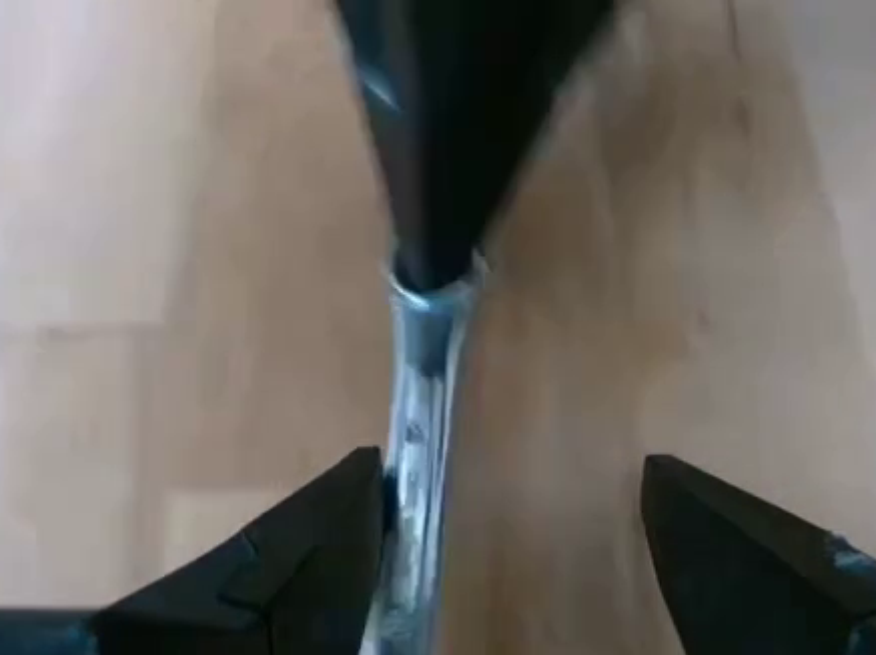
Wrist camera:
### Which way is the silver wrench @ 409,471, left or right of the gripper jaws?
left

### In the camera on the hand, the silver wrench @ 409,471 is how much up or down from the gripper center line?
up 1mm

